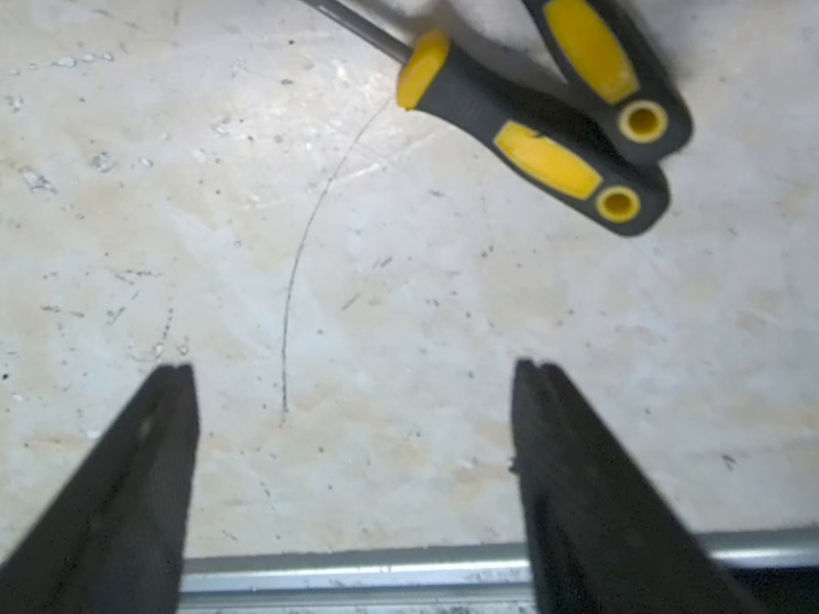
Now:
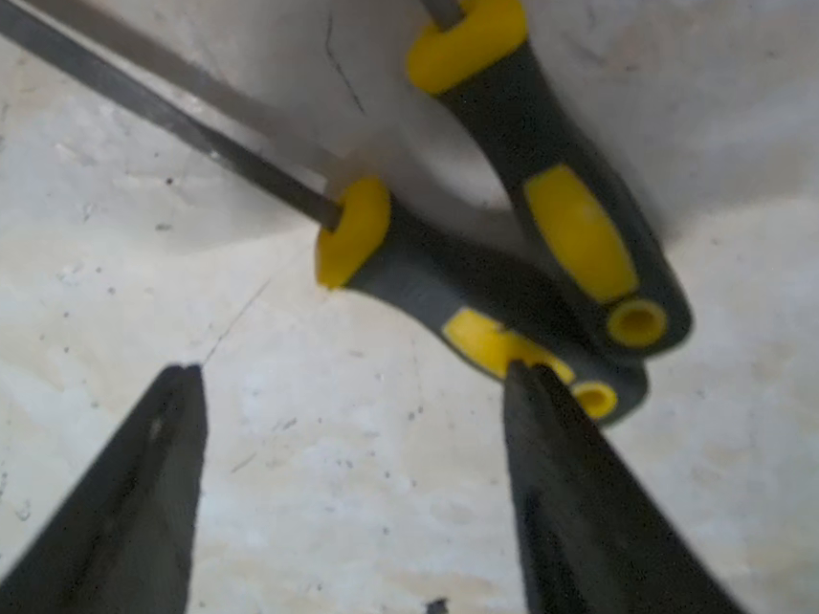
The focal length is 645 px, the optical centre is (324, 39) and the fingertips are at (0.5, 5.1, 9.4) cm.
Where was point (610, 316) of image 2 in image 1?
[620, 115]
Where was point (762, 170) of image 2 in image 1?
[751, 11]
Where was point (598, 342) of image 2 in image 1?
[616, 144]
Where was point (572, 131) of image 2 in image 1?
out of view
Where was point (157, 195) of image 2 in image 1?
[282, 55]
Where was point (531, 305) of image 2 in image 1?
[561, 120]
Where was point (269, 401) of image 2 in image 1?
[369, 239]
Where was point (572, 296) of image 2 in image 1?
[590, 105]
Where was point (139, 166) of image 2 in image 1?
[270, 31]
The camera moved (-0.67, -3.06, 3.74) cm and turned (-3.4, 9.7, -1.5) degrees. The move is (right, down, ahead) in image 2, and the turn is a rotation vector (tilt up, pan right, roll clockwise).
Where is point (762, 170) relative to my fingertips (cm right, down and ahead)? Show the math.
Same point in image 1: (751, 11)
Lens distortion: small
With the camera's turn undone = (751, 11) rotated by (3.4, -9.7, 1.5) degrees = (611, -14)
Shift in y = -14 - 170 = -184 px
Pixels from centre = -14 - 39 = -53 px
Depth = (focal length × move down - pixels from centre × move ahead) / shift = (645 × (-3.06) - (-53) × 3.74) / (-184) = (-1973.7 - (-198.22)) / (-184) = -1775.48 / (-184) = 9.6 cm
Right of the camera ≈ 6.5 cm
Down from the camera ≈ 1.8 cm
Offset = (right, down, depth) - fingertips = (6.5, 1.8, 9.6) - (0.5, 5.1, 9.4) = (6.0, -3.3, 0.2) cm
Would closing now pinch that exact spot? no
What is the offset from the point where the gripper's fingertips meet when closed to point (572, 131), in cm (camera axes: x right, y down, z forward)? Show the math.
Same point in image 1: out of view, so can't triangulate
Depth ≈ 9.5 cm
Right of the camera = (x - centre x) × depth / focal length = (572 - 324) × 9.5 / 645 = 3.7 cm
Down from the camera = (y - centre y) × depth / focal length = (131 - 39) × 9.5 / 645 = 1.4 cm
Offset = (right, down, depth) - fingertips = (3.7, 1.4, 9.5) - (0.5, 5.1, 9.4) = (3.2, -3.7, 0.1) cm
Would closing now pinch that exact spot? no
